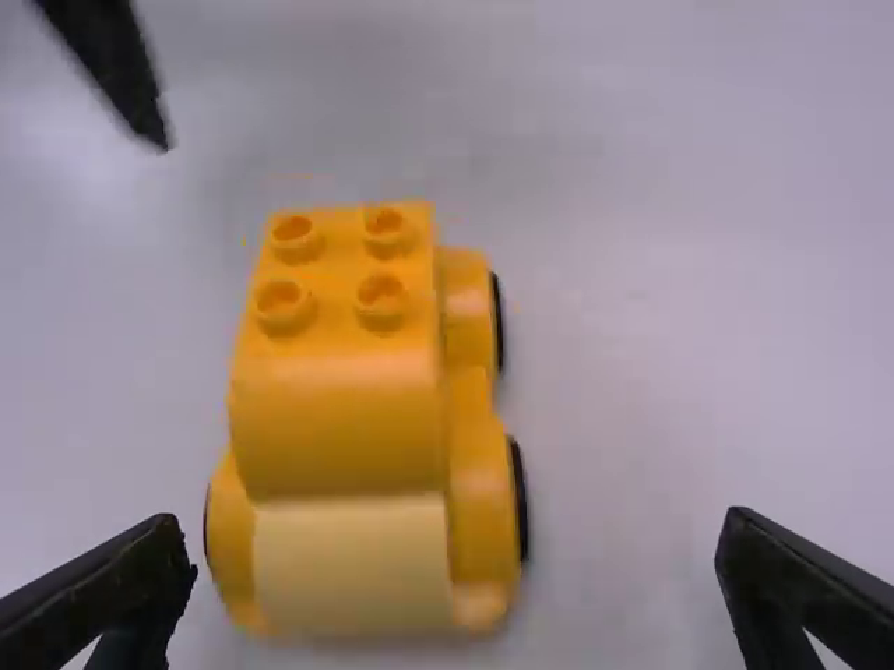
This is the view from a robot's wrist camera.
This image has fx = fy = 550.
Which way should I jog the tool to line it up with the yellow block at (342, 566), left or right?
left

